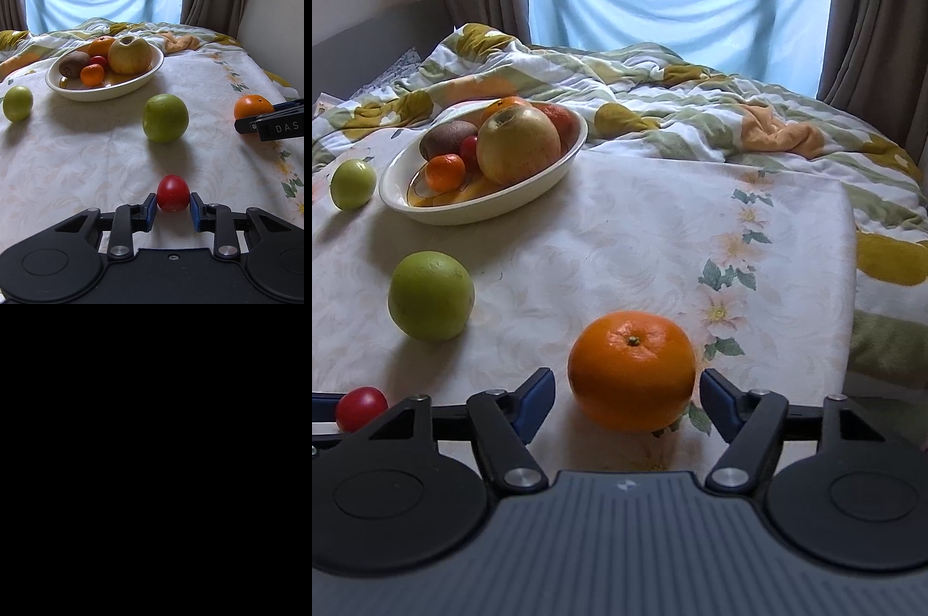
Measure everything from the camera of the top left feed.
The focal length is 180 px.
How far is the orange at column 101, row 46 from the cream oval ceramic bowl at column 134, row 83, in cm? 12.7 cm
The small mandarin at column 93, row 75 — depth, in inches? 8.9 in
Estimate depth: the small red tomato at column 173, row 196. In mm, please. 138 mm
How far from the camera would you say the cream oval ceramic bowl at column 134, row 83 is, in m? 0.219 m
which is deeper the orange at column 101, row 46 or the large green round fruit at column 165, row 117 the orange
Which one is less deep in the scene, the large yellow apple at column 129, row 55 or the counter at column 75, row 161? the counter
